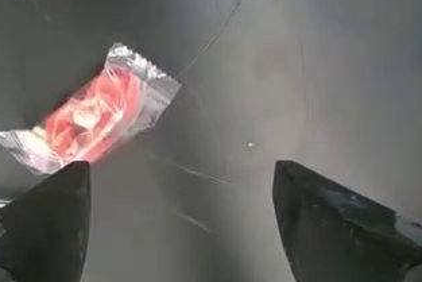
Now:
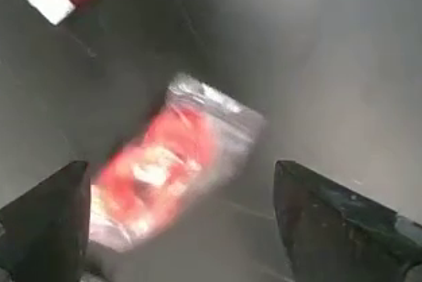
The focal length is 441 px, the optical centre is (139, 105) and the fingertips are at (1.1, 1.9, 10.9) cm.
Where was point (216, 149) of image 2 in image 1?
[139, 105]
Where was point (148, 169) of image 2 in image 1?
[85, 116]
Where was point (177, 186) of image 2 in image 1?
[106, 132]
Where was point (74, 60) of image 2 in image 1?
[31, 22]
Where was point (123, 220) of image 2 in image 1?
[62, 156]
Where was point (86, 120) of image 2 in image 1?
[38, 74]
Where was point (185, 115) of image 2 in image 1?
[117, 74]
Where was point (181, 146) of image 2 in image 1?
[112, 99]
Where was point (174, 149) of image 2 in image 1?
[107, 100]
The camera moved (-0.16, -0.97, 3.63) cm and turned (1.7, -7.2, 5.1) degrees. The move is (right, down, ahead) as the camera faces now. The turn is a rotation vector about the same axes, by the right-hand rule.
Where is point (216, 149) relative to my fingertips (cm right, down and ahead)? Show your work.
Match in image 1: (139, 105)
Lens distortion: small
Corrected for the turn = (139, 105) rotated by (-1.7, 7.2, -5.1) degrees = (195, 116)
Shift in y = 116 - 149 = -33 px
Pixels from centre = 116 - 105 = 11 px
Depth = (focal length * move down - pixels from centre * move ahead) / shift = (441 * (-0.97) - 11 * 3.63) / (-33) = (-427.77 - 39.93) / (-33) = -467.7 / (-33) = 14.2 cm
Right of the camera = (x - centre x) * depth / focal length = (216 - 139) * 14.2 / 441 = 2.5 cm
Down from the camera = (y - centre y) * depth / focal length = (149 - 105) * 14.2 / 441 = 1.4 cm
From the fingertips = (right, down, depth) - fingertips = (2.5, 1.4, 14.2) - (1.1, 1.9, 10.9) = (1.4, -0.5, 3.3) cm
Between the fingers? no
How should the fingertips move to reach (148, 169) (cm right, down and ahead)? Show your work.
Match in image 1: (85, 116)
Lens distortion: small
Corrected for the turn = (85, 116) rotated by (-1.7, 7.2, -5.1) degrees = (142, 131)
Shift in y = 131 - 169 = -38 px
Pixels from centre = 131 - 105 = 26 px
Depth = (focal length * move down - pixels from centre * move ahead) / shift = (441 * (-0.97) - 26 * 3.63) / (-38) = (-427.77 - 94.38) / (-38) = -522.15 / (-38) = 13.7 cm
Right of the camera = (x - centre x) * depth / focal length = (148 - 139) * 13.7 / 441 = 0.3 cm
Down from the camera = (y - centre y) * depth / focal length = (169 - 105) * 13.7 / 441 = 2.0 cm
From the fingertips = (right, down, depth) - fingertips = (0.3, 2.0, 13.7) - (1.1, 1.9, 10.9) = (-0.8, 0.1, 2.8) cm
Between the fingers? no
